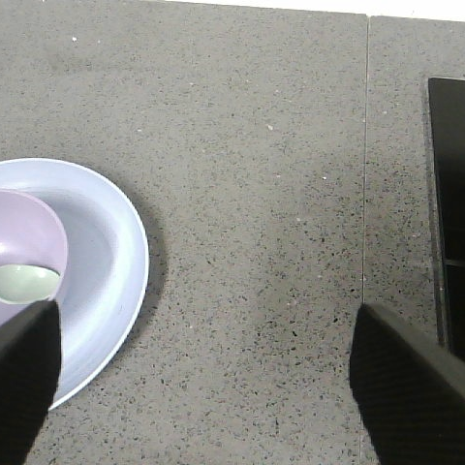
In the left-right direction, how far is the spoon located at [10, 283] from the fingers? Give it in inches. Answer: 6.0 to the left
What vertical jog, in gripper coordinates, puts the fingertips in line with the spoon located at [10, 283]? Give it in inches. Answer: 4.1 down
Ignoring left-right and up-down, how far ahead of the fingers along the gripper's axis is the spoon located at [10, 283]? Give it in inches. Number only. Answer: 8.7
